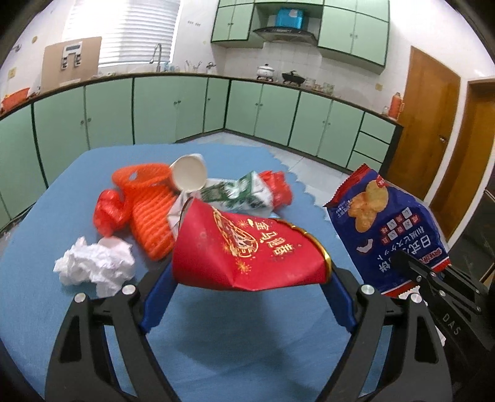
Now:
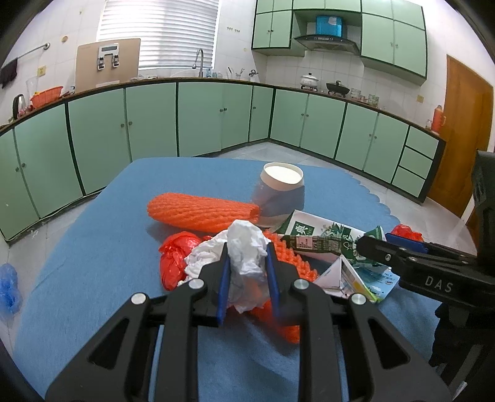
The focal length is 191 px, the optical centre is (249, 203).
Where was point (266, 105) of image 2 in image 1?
[221, 96]
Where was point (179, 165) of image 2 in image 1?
[118, 153]
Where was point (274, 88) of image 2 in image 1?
[230, 79]
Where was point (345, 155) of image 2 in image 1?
[298, 142]
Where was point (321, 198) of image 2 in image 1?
[226, 169]
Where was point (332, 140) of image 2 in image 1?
[286, 128]
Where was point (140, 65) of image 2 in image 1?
[101, 62]
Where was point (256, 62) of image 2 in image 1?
[215, 55]
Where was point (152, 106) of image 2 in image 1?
[110, 102]
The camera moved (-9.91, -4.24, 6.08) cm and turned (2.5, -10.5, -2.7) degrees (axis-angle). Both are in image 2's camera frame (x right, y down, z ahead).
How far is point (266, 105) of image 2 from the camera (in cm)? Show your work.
Same point in image 1: (221, 96)
Lens distortion: too large to triangulate
Depth by eye ≈ 214.2 cm
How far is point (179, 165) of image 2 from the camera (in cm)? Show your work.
Same point in image 1: (118, 153)
Lens distortion: too large to triangulate
Depth by eye ≈ 38.9 cm
